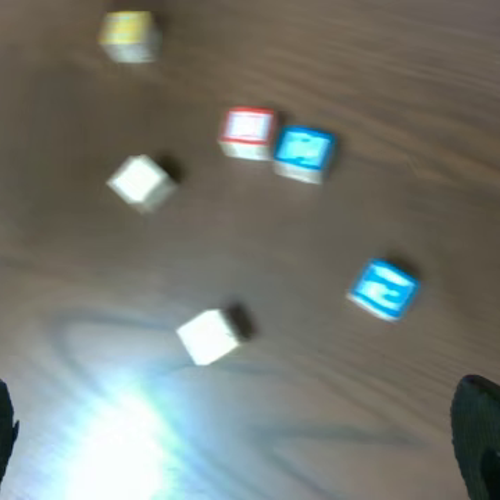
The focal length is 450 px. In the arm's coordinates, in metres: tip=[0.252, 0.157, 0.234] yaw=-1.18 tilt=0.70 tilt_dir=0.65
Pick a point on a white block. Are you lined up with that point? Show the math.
White block: pixel (209, 334)
Going straight down, the gripper lands at: (298, 376)
Offset right in the image ~ -0.059 m
Offset up in the image ~ 0.030 m
Image right, in the arm's axes = (cos(yaw), sin(yaw)) = (cos(-1.18), sin(-1.18)) = (0.381, -0.925)
Image up, in the arm's axes = (-sin(yaw), cos(yaw)) = (0.925, 0.381)
Move = offset right * image right + offset up * image up = -0.059 * (0.381, -0.925) + 0.030 * (0.925, 0.381) = (0.005, 0.066) m
Target = tip + move = (0.252, 0.157) + (0.005, 0.066) = (0.257, 0.223) m
Distance to move = sqrt(0.005**2 + 0.066**2) = 0.066 m
Lined up (within 0.02 m)? 0.066 >= 0.02, so no
